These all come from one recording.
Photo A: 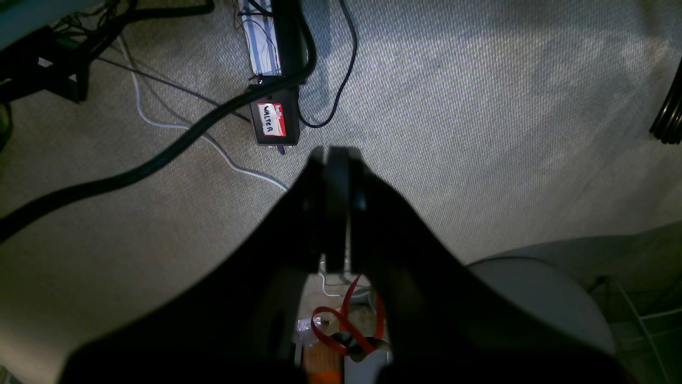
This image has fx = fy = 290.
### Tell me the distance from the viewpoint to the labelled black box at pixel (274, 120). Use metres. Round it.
Approx. 0.59 m

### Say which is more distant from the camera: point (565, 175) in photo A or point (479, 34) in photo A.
Point (565, 175) in photo A

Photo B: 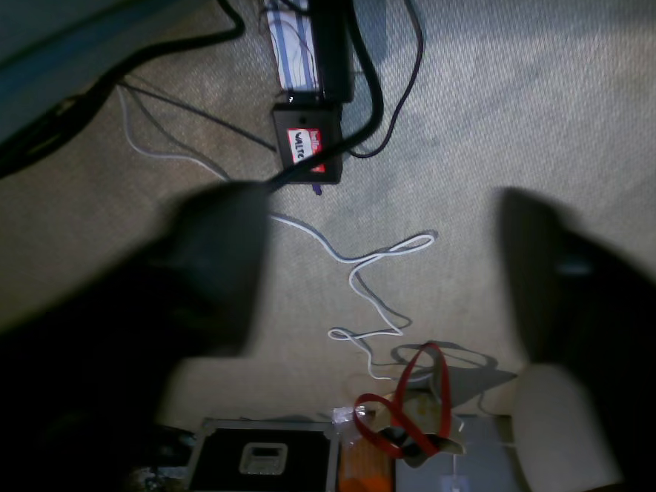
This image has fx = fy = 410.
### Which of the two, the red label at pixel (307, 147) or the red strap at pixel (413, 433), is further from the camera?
The red strap

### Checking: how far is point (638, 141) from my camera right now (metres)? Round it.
Approx. 0.59 m

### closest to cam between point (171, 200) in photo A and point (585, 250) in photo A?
Point (171, 200) in photo A

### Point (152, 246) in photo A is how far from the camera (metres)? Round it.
Approx. 0.91 m

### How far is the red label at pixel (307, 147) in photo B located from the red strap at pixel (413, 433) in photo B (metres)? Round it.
Approx. 0.78 m

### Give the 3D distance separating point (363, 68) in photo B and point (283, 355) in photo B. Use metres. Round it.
Approx. 0.77 m

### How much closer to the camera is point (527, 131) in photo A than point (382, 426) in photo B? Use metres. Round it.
0.41 m

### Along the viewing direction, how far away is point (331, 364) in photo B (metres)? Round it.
Approx. 1.12 m

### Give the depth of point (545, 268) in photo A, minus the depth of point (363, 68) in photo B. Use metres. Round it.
0.36 m

